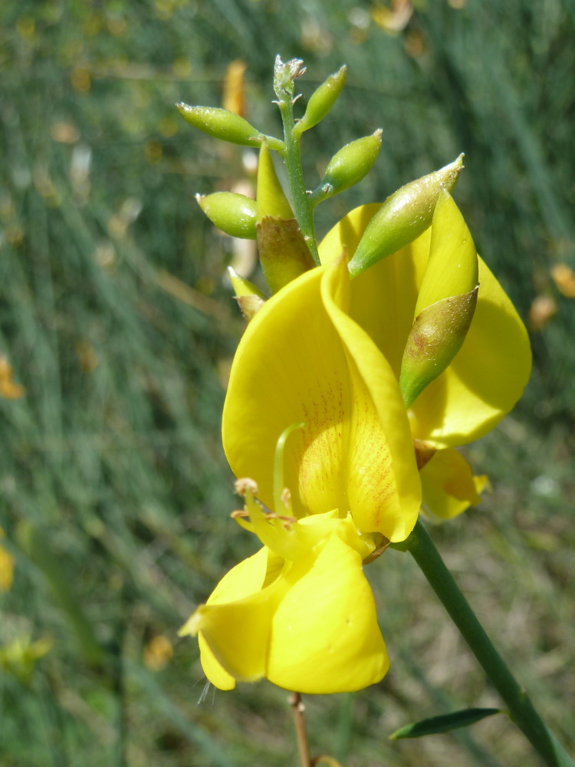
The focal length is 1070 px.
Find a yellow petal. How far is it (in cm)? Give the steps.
Position in the image: (330, 407)
Opposite edges: (273, 297), (390, 538)
Apparent span = sqrt((390 - 273)^2 + (538 - 297)^2) = 268 px
True span: about 2.1 cm
Distance = focal length * true span / apparent span = 1070 * 2.1 / 268 = 8.4 cm
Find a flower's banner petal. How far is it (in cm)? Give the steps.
Position in the image: (375, 428)
Opposite edges: (340, 262), (398, 538)
Apparent span = sqrt((398 - 340)^2 + (538 - 262)^2) = 282 px
True span: about 2.1 cm
Distance = focal length * true span / apparent span = 1070 * 2.1 / 282 = 8.0 cm
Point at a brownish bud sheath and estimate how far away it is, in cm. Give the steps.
Position in the image: (402, 217)
Opposite edges: (350, 272), (462, 156)
Apparent span = sqrt((462 - 350)^2 + (272 - 156)^2) = 161 px
True span: about 1.2 cm
Distance = focal length * true span / apparent span = 1070 * 1.2 / 161 = 8.0 cm
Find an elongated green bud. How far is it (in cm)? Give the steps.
Position in the image: (441, 301)
Opposite edges: (409, 406), (450, 195)
Apparent span = sqrt((450 - 409)^2 + (406 - 195)^2) = 215 px
True span: about 1.6 cm
Distance = focal length * true span / apparent span = 1070 * 1.6 / 215 = 8.0 cm
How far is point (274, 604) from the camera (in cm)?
8.0
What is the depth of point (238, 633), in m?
0.077
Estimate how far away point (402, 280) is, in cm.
9.0
